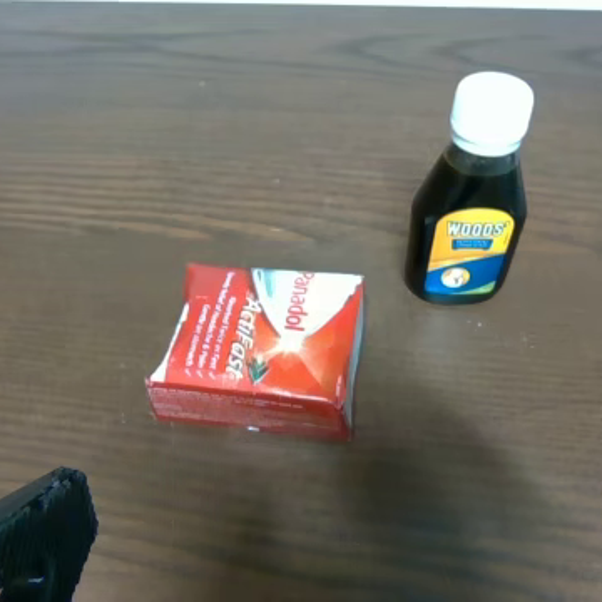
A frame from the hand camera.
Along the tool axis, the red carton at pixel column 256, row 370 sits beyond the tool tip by 11.3 cm.
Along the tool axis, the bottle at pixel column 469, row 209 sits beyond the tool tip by 15.8 cm.
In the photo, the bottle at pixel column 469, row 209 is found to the right of the gripper.
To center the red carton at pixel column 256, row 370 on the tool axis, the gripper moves 3.2 cm left and 4.9 cm down.
